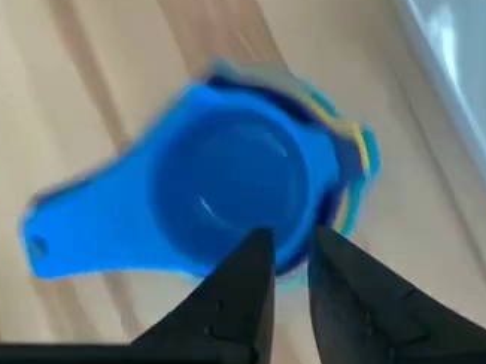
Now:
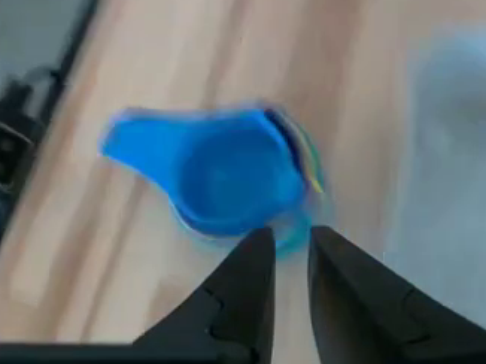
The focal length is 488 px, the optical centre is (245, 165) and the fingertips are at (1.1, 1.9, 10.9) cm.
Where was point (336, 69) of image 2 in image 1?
out of view
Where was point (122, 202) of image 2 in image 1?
[108, 303]
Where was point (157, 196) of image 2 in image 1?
[147, 280]
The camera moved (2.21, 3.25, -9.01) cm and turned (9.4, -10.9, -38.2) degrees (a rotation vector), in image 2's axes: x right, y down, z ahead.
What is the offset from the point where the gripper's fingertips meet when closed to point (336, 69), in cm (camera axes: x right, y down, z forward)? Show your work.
Match in image 1: out of view, so can't triangulate
Estimated depth ≈ 33.2 cm
Right of the camera = (x - centre x) * depth / focal length = (336 - 245) * 33.2 / 488 = 6.2 cm
Down from the camera = (y - centre y) * depth / focal length = (69 - 165) * 33.2 / 488 = -6.5 cm
Offset = (right, down, depth) - fingertips = (6.2, -6.5, 33.2) - (1.1, 1.9, 10.9) = (5.1, -8.4, 22.3) cm
If I closed now, would that point be between the fingertips? no
